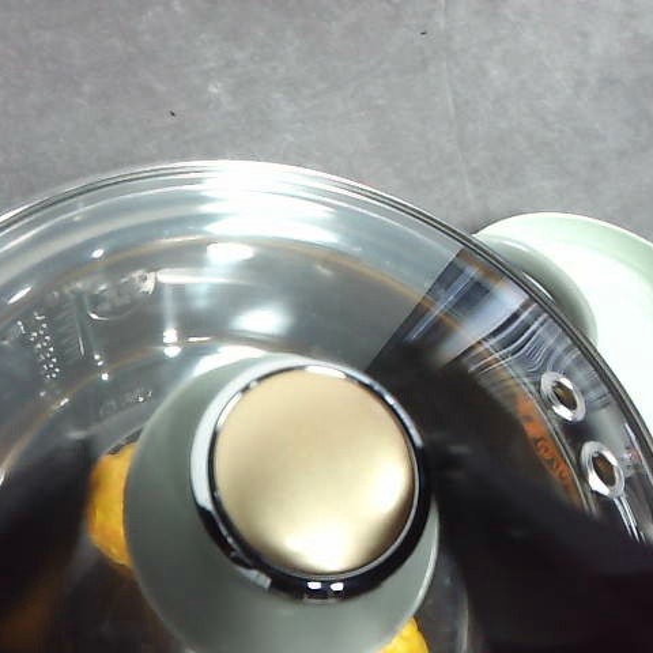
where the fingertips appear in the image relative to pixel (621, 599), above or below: Above.
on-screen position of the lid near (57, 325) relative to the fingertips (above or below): Above.
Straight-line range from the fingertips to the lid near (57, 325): 10.8 cm.
